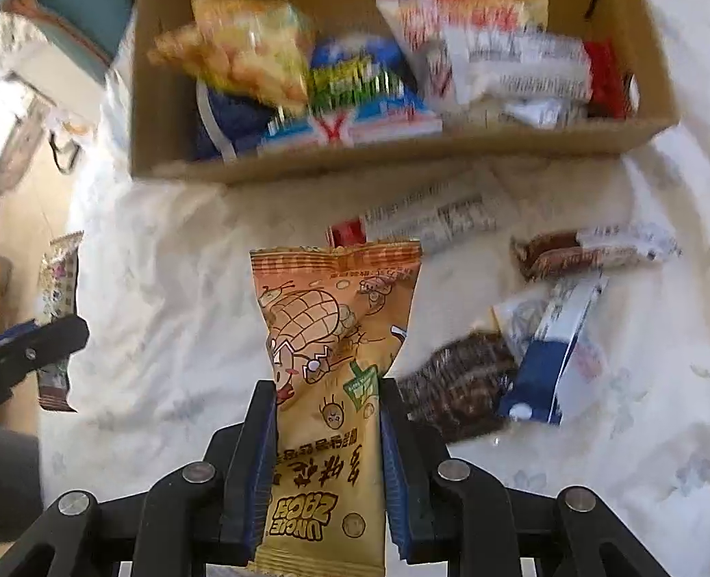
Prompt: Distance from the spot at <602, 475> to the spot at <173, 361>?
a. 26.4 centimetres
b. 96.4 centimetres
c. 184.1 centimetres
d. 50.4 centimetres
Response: a. 26.4 centimetres

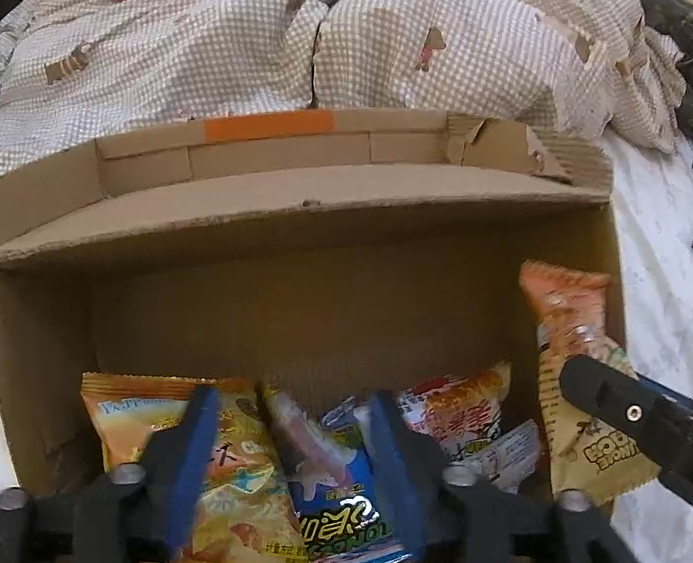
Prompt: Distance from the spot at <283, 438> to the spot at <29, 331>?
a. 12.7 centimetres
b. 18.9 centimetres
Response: a. 12.7 centimetres

